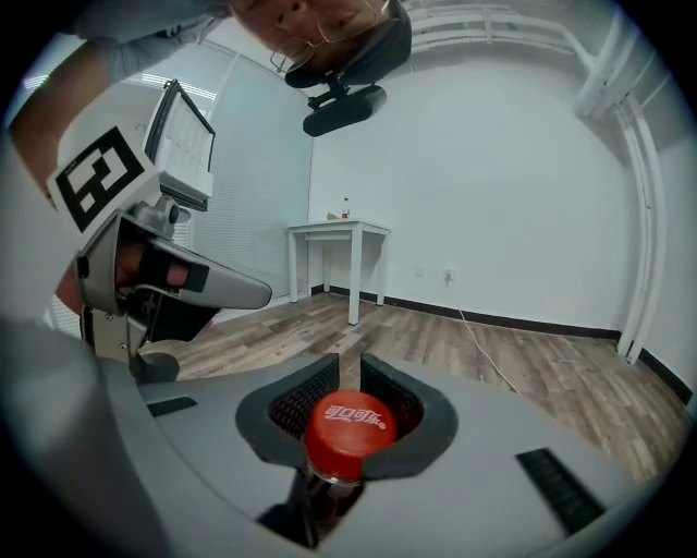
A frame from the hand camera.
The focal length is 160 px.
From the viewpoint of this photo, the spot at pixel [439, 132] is 111.7 cm away.
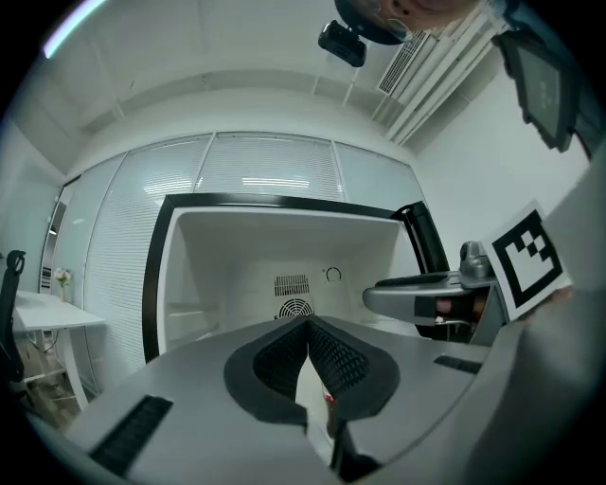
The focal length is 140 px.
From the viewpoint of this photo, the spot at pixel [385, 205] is 111.6 cm away.
